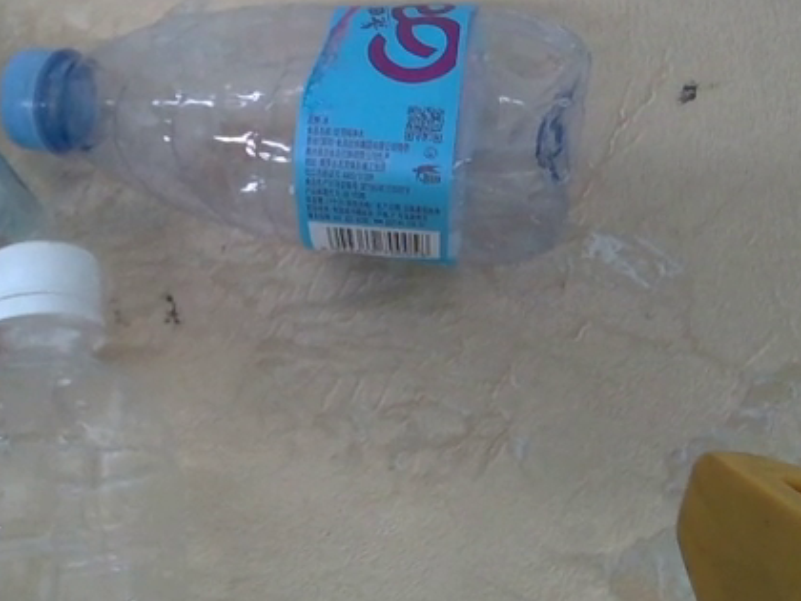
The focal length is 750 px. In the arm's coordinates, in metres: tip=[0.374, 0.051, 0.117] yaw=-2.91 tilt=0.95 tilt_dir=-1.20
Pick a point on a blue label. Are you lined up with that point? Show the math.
Blue label: pixel (346, 132)
Spot straight below the gripper: (383, 538)
Offset right in the image ~ 0.000 m
Offset up in the image ~ 0.084 m
Image right, in the arm's axes = (cos(yaw), sin(yaw)) = (cos(-2.91), sin(-2.91)) = (-0.973, -0.230)
Image up, in the arm's axes = (-sin(yaw), cos(yaw)) = (0.230, -0.973)
Move = offset right * image right + offset up * image up = 0.000 * (-0.973, -0.230) + 0.084 * (0.230, -0.973) = (0.019, -0.082) m
New position = tip + move = (0.374, 0.051) + (0.019, -0.082) = (0.393, -0.031) m
Length of the move = sqrt(0.019**2 + (-0.082)**2) = 0.084 m
Lined up (within 0.02 m)? 0.084 >= 0.02, so no
